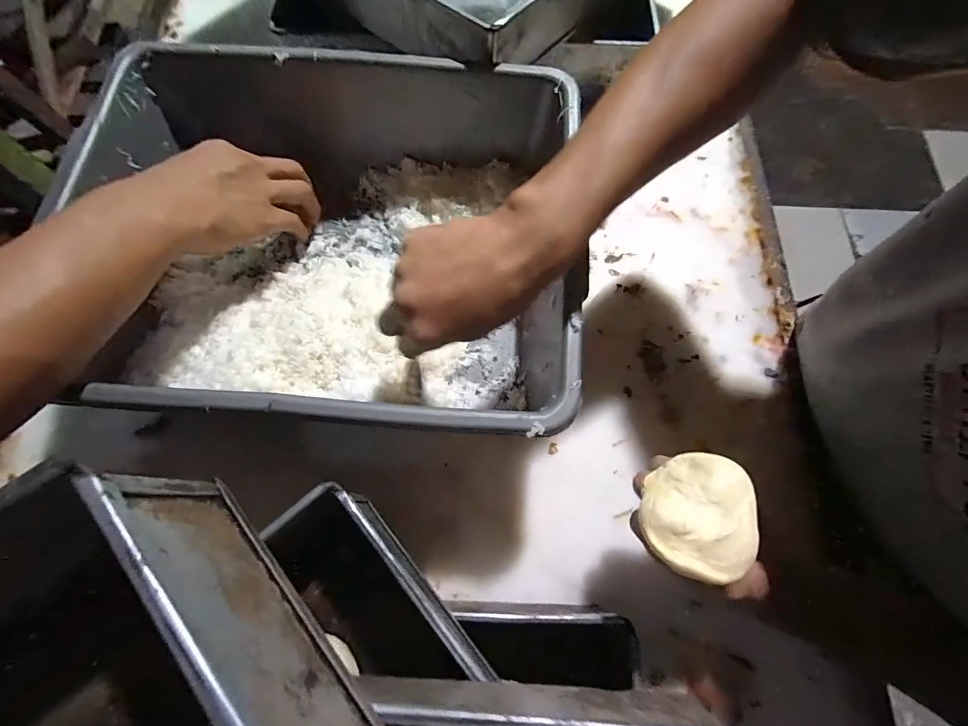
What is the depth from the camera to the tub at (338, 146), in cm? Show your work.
Edge pixels: (68, 142), (563, 142)
Real size parallel to the image plane ~ 42.6 cm
Size in pixels = 563 - 68 = 495 px
Focal length ~ 430 px
Depth = focal length * real size / size in pixels = 430 * 42.6 / 495 = 37.0 cm
